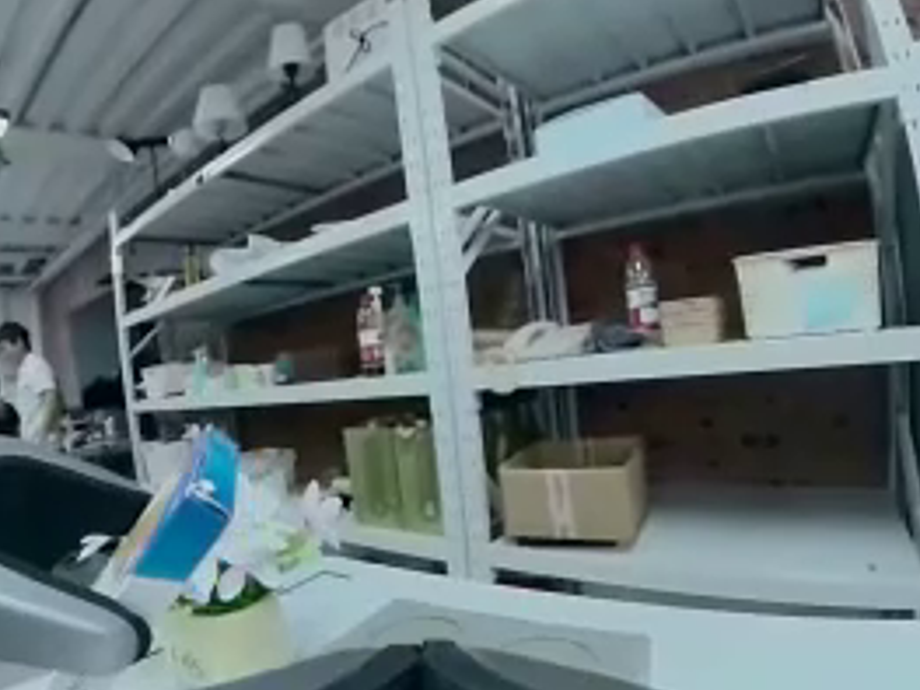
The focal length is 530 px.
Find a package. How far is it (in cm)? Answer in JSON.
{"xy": [582, 492], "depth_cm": 103.9}
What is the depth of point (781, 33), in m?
1.093
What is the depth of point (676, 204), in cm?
136.9
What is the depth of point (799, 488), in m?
1.219
